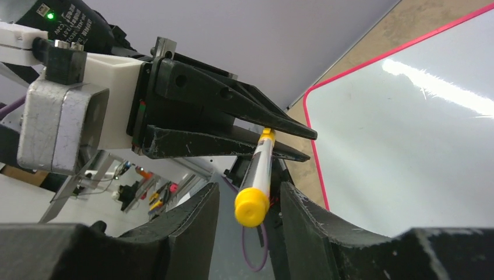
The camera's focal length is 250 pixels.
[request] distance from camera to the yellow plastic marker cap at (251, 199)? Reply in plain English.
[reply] It's about 9.9 cm away.
